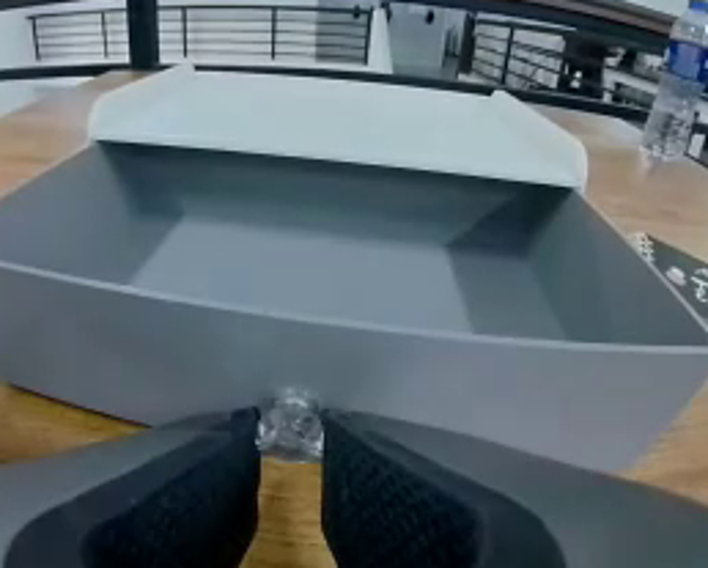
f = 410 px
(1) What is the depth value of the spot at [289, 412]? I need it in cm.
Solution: around 11.8 centimetres
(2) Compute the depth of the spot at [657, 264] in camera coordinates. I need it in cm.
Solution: around 25.0 centimetres
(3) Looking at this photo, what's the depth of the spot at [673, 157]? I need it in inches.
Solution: around 20.3 inches
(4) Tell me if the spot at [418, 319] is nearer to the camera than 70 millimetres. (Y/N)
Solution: N
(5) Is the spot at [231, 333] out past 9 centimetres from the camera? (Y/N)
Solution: Y
